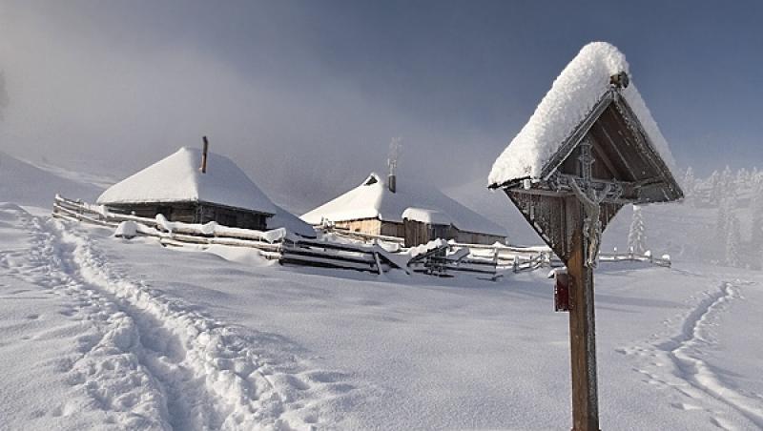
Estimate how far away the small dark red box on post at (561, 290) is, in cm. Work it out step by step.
Edge pixels: (561, 268), (561, 311)
Physical size: about 35.7 cm
Apparent size = 311 - 268 = 43 px
Focal length: about 480 px
Distance from the camera = focal length * physical size / apparent size = 480 * 35.7 / 43 = 398.5 cm
